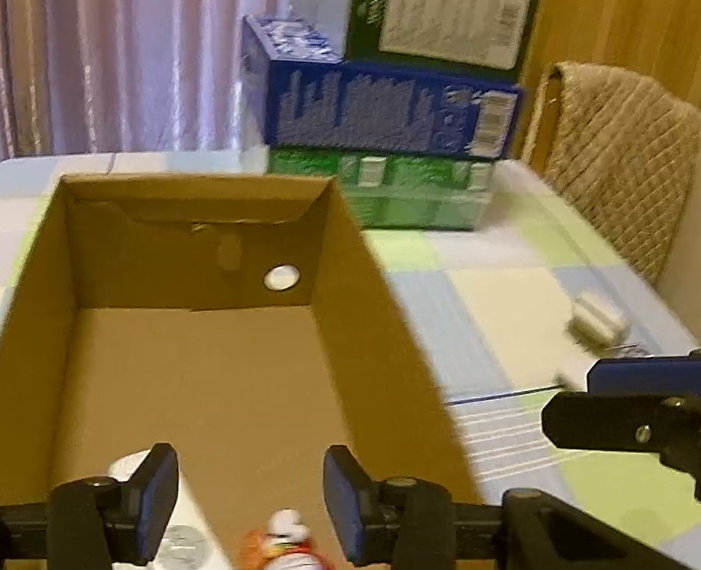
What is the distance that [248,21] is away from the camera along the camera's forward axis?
61.2 centimetres

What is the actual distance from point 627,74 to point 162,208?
0.807m

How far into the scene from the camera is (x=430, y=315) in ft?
1.763

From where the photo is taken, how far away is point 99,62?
1.317 meters

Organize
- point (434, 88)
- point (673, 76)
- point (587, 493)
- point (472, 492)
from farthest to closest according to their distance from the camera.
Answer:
1. point (673, 76)
2. point (434, 88)
3. point (587, 493)
4. point (472, 492)

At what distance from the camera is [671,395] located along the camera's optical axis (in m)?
0.149

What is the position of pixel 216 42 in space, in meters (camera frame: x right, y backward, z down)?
(-0.336, -1.388, -0.652)

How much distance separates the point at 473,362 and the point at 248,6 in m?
1.231

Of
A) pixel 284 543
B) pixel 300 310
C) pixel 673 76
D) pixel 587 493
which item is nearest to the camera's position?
pixel 284 543

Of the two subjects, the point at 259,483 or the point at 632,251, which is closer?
the point at 259,483

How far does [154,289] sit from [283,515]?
0.235 m

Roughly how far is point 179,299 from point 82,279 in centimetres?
8.3

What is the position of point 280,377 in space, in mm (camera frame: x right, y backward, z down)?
(-54, -432, 71)

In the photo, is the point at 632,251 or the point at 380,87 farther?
the point at 632,251

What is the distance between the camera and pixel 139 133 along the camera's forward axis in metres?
1.500

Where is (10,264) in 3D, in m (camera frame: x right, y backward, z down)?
(-0.324, -0.476, -0.024)

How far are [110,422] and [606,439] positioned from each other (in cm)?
32.3

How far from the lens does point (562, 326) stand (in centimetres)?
56.5

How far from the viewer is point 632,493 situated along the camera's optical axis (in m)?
0.401

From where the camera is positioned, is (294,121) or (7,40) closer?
(294,121)

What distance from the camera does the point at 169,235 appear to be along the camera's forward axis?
42.5cm

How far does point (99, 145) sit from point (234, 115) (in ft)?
1.284

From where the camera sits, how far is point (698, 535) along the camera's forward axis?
0.373 metres
